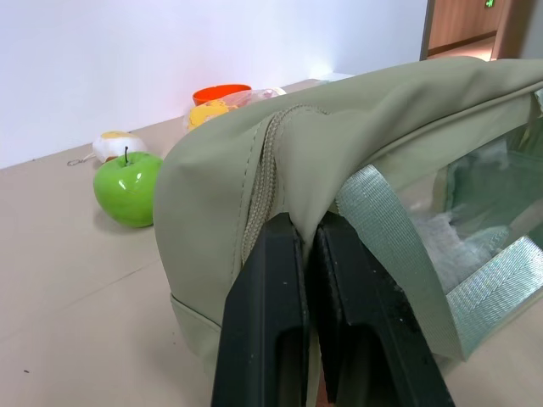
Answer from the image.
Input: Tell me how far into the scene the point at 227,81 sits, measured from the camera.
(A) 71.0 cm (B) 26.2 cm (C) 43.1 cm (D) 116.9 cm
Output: A
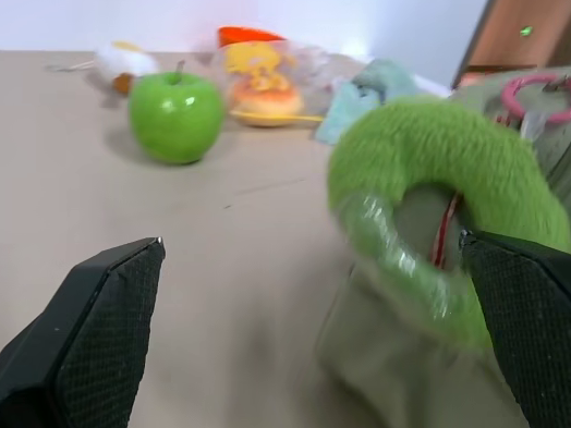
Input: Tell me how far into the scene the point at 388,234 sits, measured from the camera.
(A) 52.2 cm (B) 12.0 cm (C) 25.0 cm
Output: B
